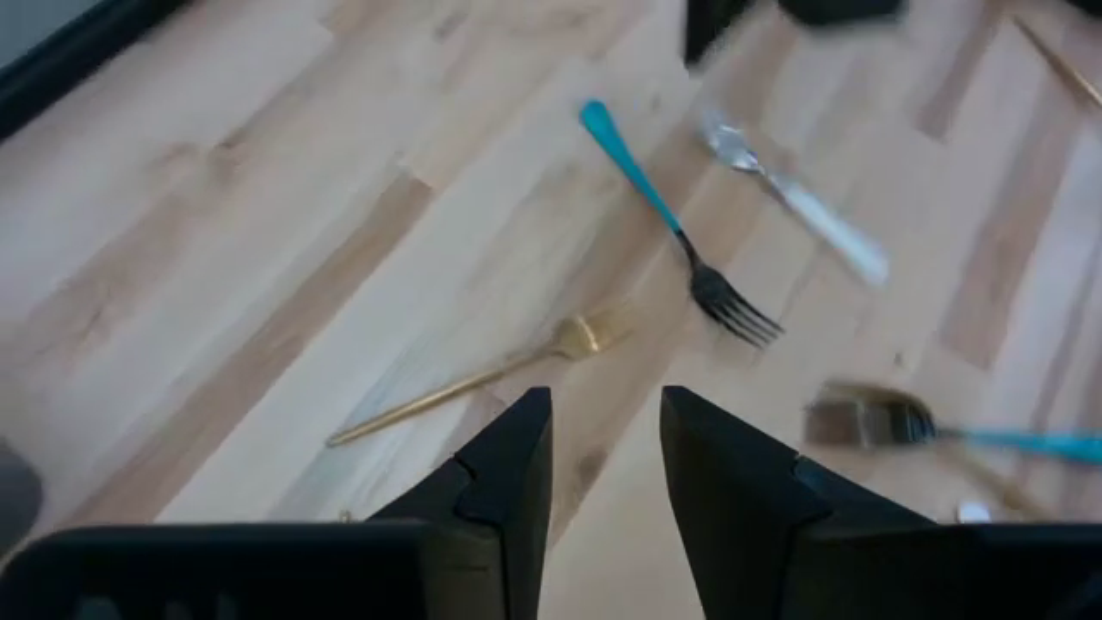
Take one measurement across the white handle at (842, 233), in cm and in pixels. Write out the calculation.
Actual size ~ 9.3 cm
Endpoints: (786, 179), (886, 276)
Apparent size = sqrt((886 - 786)**2 + (276 - 179)**2) = 139 px
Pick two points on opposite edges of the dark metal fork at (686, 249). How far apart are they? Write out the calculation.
Actual size ~ 19.5 cm
Endpoints: (580, 115), (764, 347)
Apparent size = sqrt((764 - 580)**2 + (347 - 115)**2) = 296 px
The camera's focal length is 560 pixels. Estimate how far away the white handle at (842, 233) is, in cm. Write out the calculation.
Depth = focal length * actual size / apparent size = 560 * 9.3 / 139 = 37.5 cm
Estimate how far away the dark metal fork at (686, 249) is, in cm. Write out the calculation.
Depth = focal length * actual size / apparent size = 560 * 19.5 / 296 = 36.9 cm
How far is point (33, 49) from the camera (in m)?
0.337
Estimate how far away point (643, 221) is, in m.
0.362
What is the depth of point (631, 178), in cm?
36.9
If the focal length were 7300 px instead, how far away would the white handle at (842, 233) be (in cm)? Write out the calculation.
Depth = focal length * actual size / apparent size = 7300 * 9.3 / 139 = 488.4 cm
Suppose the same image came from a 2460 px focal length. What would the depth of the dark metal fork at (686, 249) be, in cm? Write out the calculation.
Depth = focal length * actual size / apparent size = 2460 * 19.5 / 296 = 162.1 cm
